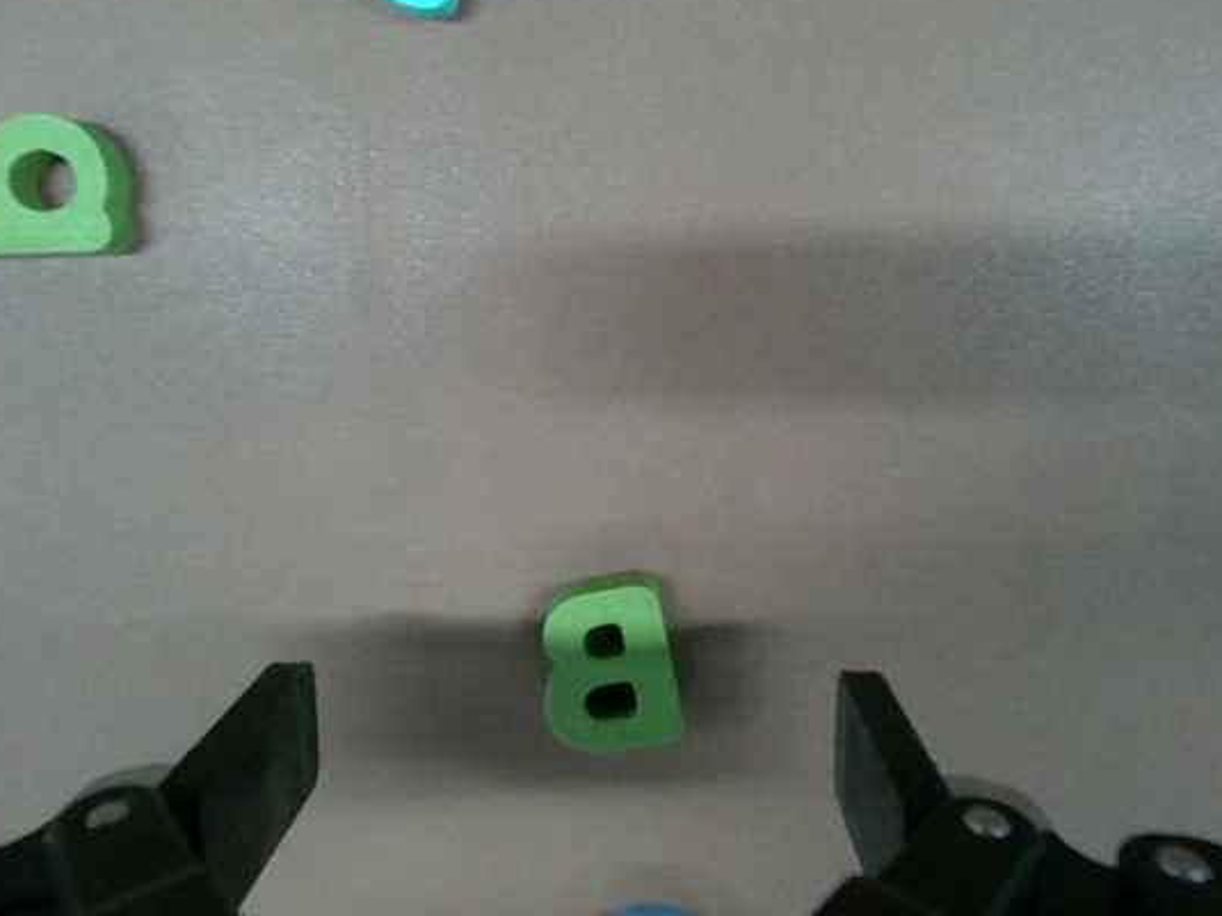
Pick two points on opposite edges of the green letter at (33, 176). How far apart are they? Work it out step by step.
Real size: about 2.5 cm
Opposite edges: (33, 113), (33, 256)
Size in the image = 256 - 113 = 143 px
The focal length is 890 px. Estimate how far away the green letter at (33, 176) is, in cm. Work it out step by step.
Distance from the camera = focal length * real size / size in the image = 890 * 2.5 / 143 = 15.6 cm
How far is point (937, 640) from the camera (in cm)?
17.0
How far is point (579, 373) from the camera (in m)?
0.164
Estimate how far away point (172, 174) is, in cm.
16.0
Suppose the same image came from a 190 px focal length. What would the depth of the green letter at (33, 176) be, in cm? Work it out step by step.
Distance from the camera = focal length * real size / size in the image = 190 * 2.5 / 143 = 3.3 cm
